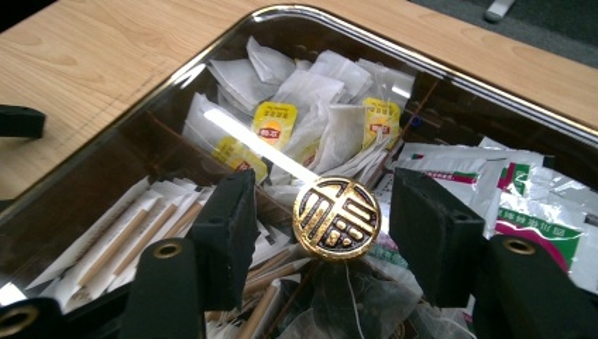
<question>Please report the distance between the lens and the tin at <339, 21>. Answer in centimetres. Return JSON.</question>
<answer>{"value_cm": 20.0}</answer>
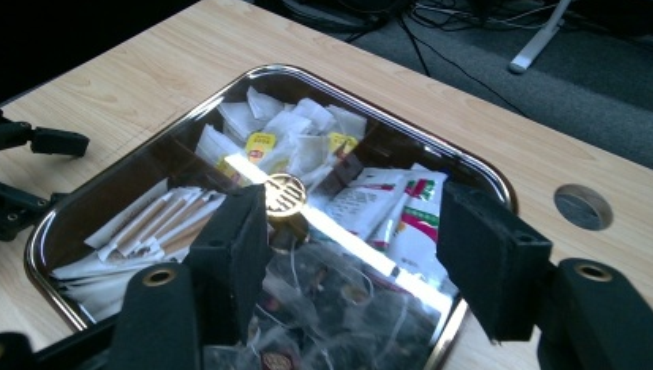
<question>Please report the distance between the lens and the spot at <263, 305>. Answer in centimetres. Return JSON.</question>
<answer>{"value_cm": 21.0}</answer>
